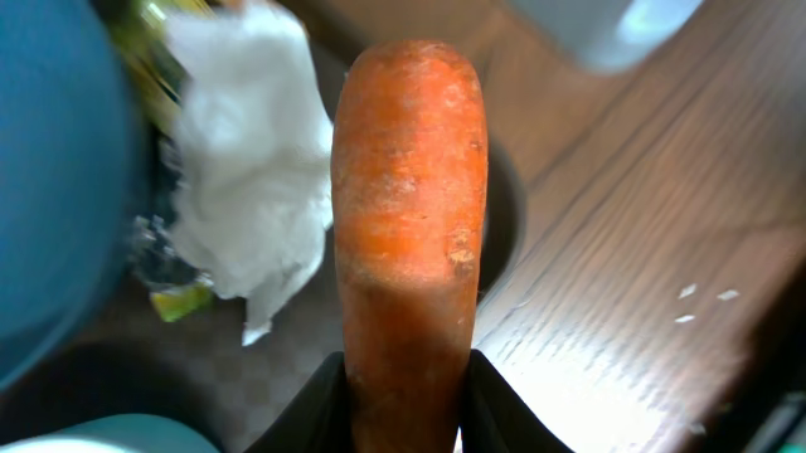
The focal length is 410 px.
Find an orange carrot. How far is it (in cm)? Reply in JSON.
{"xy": [409, 136], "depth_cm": 6.9}
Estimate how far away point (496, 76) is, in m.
0.201
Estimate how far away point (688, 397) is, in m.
0.200
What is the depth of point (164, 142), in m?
0.178
